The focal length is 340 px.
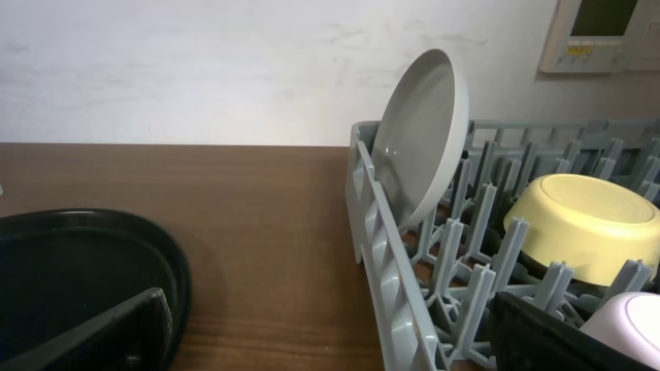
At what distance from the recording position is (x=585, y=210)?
0.265m

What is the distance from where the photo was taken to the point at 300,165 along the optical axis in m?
0.555

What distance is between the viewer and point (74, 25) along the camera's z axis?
0.536 meters

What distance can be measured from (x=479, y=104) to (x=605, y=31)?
202 mm

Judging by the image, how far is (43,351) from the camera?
5.9 cm

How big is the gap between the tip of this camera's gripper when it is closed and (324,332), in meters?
0.206

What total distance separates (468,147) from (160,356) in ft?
1.487

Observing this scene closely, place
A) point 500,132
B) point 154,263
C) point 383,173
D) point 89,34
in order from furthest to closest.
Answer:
point 89,34 → point 500,132 → point 383,173 → point 154,263

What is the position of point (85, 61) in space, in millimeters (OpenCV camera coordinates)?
(-411, -209, 562)

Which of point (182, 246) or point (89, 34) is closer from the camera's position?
point (182, 246)

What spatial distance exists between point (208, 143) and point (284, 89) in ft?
0.592

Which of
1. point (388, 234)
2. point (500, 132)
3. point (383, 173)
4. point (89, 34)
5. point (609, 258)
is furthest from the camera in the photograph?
point (89, 34)

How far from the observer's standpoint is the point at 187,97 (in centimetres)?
58.8

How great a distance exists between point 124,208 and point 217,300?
8.99 inches

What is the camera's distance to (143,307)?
8.2 centimetres

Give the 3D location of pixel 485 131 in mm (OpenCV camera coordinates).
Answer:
(224, -75, 473)

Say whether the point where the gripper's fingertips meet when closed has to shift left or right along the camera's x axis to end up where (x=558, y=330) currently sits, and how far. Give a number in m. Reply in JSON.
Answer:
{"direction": "right", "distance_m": 0.048}

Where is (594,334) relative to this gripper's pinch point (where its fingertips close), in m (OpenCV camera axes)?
(0.141, 0.044, 0.079)

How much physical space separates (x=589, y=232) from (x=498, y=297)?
0.739 feet

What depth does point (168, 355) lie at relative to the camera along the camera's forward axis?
0.247 metres

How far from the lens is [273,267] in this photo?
0.347m

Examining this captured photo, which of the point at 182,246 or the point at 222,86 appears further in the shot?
the point at 222,86

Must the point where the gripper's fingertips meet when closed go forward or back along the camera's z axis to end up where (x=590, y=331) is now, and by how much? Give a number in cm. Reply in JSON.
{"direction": "forward", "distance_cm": 8.3}

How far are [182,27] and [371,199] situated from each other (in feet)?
1.468

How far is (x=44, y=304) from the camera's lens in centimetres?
30.3

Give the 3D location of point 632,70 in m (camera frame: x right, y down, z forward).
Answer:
(0.494, -0.184, 0.537)

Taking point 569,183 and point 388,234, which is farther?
point 569,183
